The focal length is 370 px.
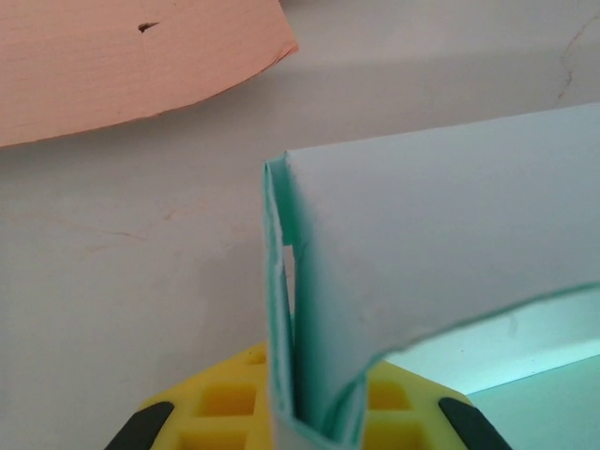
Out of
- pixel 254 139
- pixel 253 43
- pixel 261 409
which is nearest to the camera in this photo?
pixel 261 409

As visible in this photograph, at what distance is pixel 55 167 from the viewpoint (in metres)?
0.12

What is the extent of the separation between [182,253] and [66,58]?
73 mm

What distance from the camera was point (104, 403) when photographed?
11.0 centimetres

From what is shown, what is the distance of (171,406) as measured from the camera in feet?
0.20

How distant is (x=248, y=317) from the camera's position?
0.12 m

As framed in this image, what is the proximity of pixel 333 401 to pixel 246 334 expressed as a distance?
0.06 metres

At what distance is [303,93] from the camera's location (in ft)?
0.43

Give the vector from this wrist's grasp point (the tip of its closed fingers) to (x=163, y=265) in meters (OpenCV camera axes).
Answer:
(-0.045, -0.022, 0.024)

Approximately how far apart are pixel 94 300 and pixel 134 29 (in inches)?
3.53

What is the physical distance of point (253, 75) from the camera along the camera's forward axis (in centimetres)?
10.5

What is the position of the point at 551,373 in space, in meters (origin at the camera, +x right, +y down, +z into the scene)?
(0.086, 0.051, 0.125)

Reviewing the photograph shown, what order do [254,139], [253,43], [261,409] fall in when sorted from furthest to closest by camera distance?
1. [254,139]
2. [253,43]
3. [261,409]

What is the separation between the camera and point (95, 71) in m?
0.12

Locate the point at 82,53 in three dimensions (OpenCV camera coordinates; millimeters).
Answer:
(-71, -56, 119)

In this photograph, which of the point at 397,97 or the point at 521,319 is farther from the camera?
the point at 397,97

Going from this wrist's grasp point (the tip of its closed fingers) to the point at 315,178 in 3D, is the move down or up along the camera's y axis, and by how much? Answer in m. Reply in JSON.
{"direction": "up", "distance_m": 0.046}

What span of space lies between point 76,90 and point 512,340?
0.16 metres

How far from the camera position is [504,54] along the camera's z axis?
148mm

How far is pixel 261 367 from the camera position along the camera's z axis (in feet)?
0.25

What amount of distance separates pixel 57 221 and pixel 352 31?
0.12m

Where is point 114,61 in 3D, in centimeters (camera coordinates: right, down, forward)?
(-6.1, -5.3, 11.9)

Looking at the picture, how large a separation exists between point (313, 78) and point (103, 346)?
11.3 centimetres

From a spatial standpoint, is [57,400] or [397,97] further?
[397,97]

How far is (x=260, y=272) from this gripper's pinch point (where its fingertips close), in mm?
37

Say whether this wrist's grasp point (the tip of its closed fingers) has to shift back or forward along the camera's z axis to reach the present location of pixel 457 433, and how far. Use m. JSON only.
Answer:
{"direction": "back", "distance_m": 0.040}
